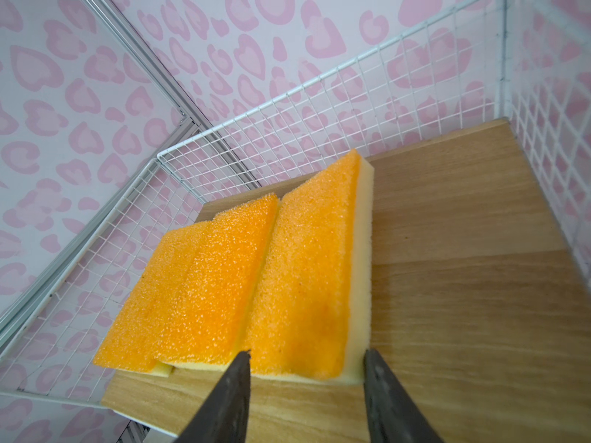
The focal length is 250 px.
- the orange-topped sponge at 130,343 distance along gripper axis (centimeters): 6.4
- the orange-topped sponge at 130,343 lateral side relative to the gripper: left
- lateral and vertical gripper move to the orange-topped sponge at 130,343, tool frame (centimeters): 12.5 left; 6.7 down
